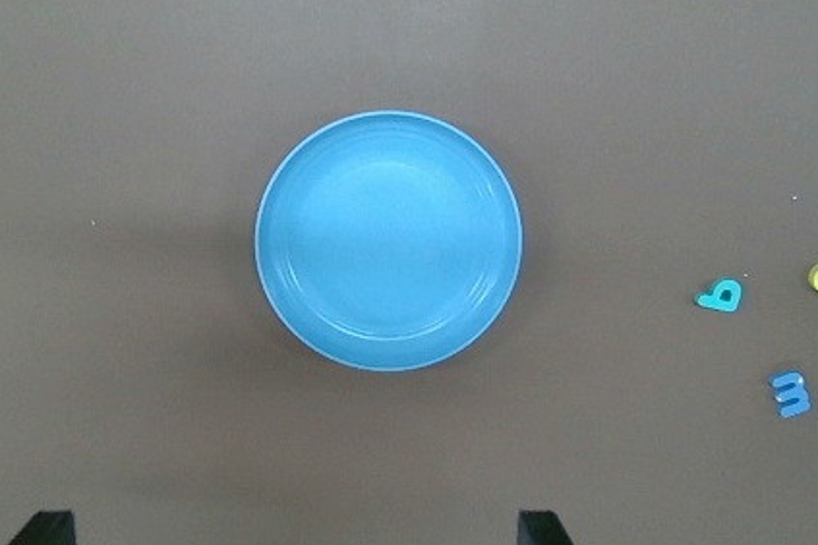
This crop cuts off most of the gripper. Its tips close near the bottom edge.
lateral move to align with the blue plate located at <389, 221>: Right: 1.7 in.
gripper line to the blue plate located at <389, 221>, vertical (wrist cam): Up: 1.7 in.
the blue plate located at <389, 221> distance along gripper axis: 16.0 in.
